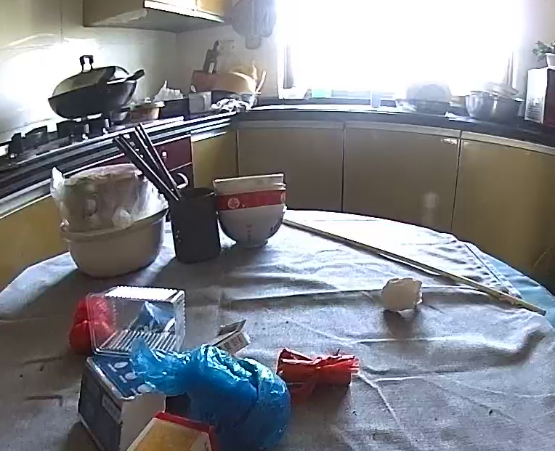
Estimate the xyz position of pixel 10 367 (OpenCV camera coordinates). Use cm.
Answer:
(-31.6, 13.9, 43.7)

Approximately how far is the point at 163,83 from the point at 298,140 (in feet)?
3.13

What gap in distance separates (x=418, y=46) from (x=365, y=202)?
3.202 ft

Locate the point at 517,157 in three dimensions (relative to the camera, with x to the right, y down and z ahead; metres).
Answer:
(0.856, -0.300, 1.474)

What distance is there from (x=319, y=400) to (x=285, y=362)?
4.5 cm

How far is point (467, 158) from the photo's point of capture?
1541mm

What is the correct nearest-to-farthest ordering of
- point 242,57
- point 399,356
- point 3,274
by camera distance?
point 399,356 → point 3,274 → point 242,57

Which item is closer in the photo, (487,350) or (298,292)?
(487,350)

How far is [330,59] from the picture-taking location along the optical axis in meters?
2.21

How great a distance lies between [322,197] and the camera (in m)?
1.75

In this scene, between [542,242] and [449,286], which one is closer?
[449,286]

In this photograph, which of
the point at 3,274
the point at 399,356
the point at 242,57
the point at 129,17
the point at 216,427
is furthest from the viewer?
the point at 242,57

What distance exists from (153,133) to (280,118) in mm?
622

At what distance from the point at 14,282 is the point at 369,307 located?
22.66 inches

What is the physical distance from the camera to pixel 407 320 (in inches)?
19.21

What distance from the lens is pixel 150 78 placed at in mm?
2137

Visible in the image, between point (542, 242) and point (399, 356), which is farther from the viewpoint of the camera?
point (542, 242)

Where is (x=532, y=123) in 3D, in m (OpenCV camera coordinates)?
(1.020, -0.494, 1.625)

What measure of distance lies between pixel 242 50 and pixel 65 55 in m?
0.94

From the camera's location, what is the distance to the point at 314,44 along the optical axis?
2.21m

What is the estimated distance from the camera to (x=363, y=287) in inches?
22.58

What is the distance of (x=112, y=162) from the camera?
1.08 meters

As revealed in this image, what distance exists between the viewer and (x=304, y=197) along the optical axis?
1768 millimetres
